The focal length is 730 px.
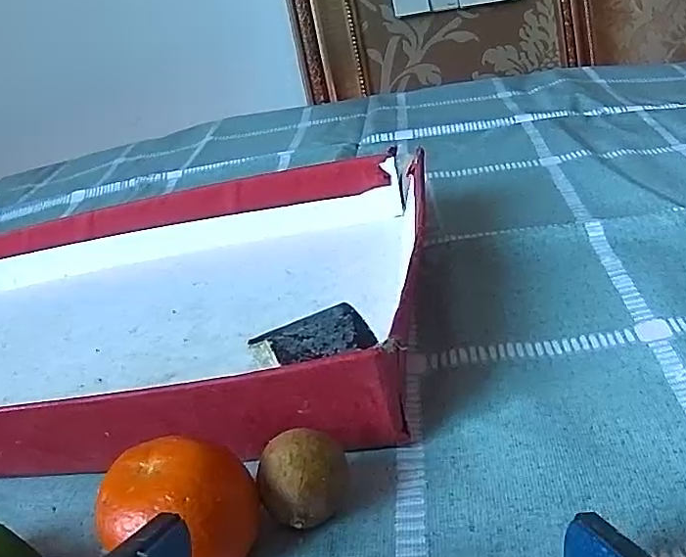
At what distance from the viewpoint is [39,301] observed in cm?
38.3

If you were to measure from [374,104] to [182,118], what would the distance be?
0.378m

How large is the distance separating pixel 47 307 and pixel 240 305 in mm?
120

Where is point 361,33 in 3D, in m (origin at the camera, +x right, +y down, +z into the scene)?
(0.021, -0.312, 0.897)

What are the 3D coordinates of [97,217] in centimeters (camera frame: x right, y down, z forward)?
(-13.9, -3.6, 39.9)

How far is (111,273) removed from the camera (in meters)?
0.390

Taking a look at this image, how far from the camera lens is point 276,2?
894mm

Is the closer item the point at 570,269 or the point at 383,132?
the point at 570,269

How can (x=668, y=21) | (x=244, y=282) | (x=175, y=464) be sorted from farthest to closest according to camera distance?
1. (x=668, y=21)
2. (x=244, y=282)
3. (x=175, y=464)

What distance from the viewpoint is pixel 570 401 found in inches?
8.79

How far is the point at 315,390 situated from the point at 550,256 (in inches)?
6.06

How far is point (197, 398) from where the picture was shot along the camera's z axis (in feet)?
0.689

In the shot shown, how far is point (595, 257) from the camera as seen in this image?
30.8 cm

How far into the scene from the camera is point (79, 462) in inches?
9.01

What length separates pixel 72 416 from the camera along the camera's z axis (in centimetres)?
21.7

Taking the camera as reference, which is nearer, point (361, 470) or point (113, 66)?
point (361, 470)

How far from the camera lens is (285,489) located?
0.187m

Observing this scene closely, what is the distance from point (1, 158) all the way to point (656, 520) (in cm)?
96.6

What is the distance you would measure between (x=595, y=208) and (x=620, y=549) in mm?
283

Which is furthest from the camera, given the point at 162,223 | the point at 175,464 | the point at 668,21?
the point at 668,21

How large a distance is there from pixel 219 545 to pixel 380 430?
6.4 cm

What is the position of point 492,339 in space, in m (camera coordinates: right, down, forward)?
(0.055, 0.022, 0.265)
